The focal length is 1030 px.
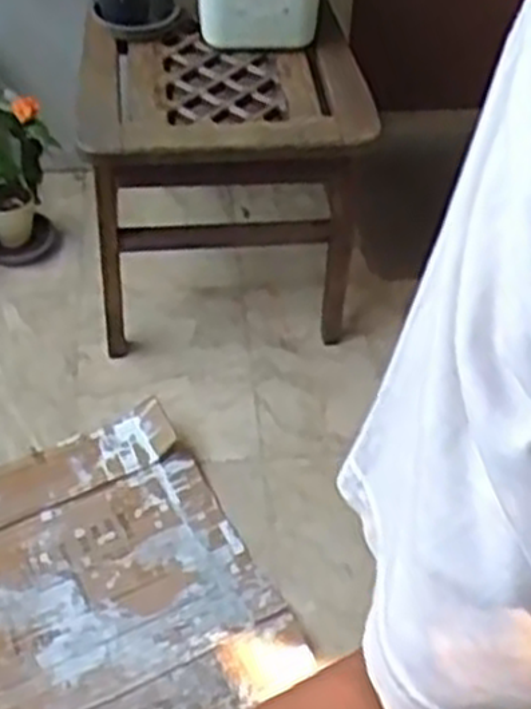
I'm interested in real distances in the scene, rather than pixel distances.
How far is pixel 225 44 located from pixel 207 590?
0.85 metres

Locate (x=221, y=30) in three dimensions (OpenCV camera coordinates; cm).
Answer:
(-7.0, -51.1, 159.4)

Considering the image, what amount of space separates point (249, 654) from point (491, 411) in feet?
4.02

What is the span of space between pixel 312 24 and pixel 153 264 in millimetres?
540

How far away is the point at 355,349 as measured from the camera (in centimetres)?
187.4

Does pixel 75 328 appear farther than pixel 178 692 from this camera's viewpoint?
Yes

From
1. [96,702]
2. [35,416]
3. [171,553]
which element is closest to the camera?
[96,702]

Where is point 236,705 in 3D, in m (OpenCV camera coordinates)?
(-0.038, 0.459, 1.389)

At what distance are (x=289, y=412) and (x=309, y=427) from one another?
45 millimetres

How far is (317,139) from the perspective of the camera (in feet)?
4.88

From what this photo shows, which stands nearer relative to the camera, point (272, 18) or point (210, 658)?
point (210, 658)

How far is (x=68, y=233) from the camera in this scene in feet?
6.77

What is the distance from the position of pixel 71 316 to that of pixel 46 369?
0.432ft

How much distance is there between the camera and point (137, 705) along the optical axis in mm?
1374

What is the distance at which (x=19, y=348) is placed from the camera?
183.1cm

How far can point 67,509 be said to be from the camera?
5.213 ft

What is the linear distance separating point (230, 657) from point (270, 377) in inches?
21.18

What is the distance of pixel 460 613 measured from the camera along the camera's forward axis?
298 mm

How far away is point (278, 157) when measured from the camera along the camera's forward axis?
4.921 feet

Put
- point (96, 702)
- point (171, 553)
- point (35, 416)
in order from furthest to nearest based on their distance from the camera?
point (35, 416)
point (171, 553)
point (96, 702)

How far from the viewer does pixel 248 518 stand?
1.61 metres

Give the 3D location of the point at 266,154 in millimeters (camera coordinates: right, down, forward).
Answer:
(2, -293, 1493)

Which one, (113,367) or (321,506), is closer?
(321,506)
